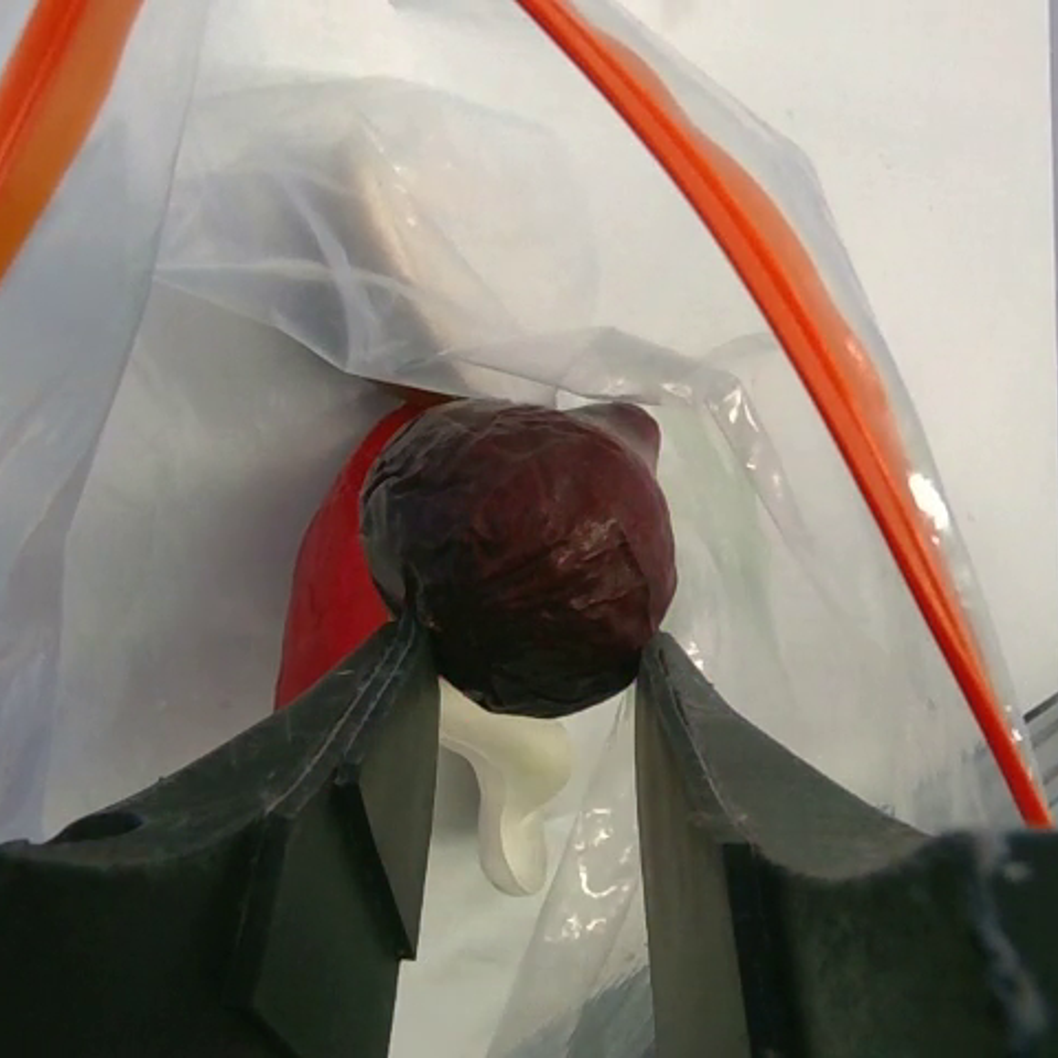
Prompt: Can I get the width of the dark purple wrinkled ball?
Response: About 46 mm across.

